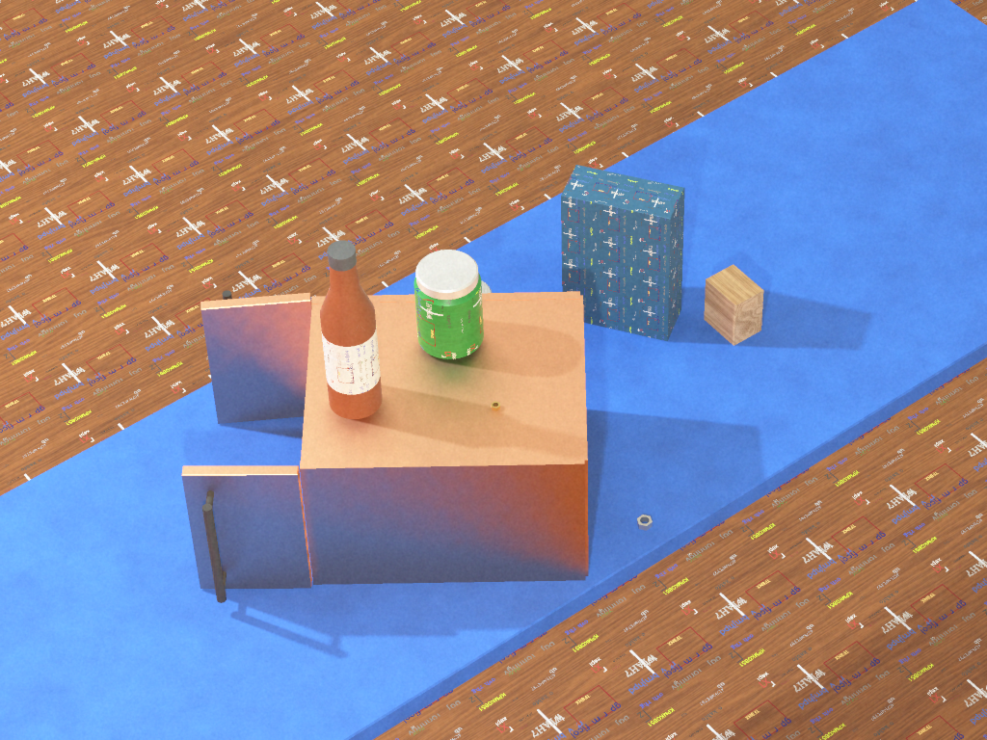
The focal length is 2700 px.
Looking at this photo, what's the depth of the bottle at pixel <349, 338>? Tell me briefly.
The camera is 2.92 meters from the bottle at pixel <349, 338>.
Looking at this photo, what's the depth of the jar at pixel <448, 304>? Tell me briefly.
The camera is 3.01 meters from the jar at pixel <448, 304>.
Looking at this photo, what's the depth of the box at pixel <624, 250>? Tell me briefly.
The camera is 3.28 meters from the box at pixel <624, 250>.
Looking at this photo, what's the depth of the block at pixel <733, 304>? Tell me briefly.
The camera is 3.31 meters from the block at pixel <733, 304>.
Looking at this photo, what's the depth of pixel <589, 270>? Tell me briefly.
The camera is 3.32 meters from pixel <589, 270>.
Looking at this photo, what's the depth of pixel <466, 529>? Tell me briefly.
The camera is 3.03 meters from pixel <466, 529>.
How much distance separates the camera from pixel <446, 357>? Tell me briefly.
Approximately 3.07 meters.
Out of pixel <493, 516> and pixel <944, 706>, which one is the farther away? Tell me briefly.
It would be pixel <944, 706>.
